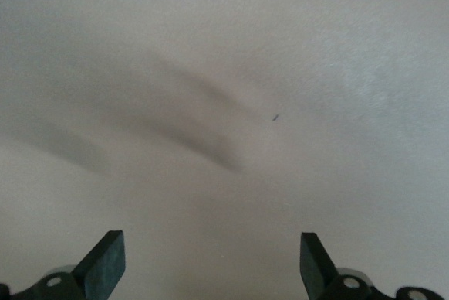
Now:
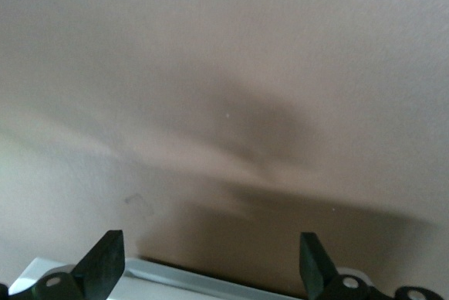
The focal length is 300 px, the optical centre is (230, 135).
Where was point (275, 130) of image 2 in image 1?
out of view
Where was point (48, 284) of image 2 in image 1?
on the gripper
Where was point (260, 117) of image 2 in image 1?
out of view
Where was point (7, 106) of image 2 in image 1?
out of view
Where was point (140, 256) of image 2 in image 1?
out of view
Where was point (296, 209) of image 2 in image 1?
out of view
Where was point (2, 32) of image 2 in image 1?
out of view
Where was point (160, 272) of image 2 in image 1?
out of view
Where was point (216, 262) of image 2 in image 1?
out of view
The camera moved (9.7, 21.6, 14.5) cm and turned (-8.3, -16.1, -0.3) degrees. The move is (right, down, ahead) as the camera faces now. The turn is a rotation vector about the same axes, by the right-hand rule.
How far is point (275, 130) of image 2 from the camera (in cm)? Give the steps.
Match in image 1: out of view, so can't triangulate
Depth ≈ 17.7 cm
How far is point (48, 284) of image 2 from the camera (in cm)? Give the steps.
Match in image 1: it moves with the camera, so can't triangulate
Depth ≈ 10.2 cm
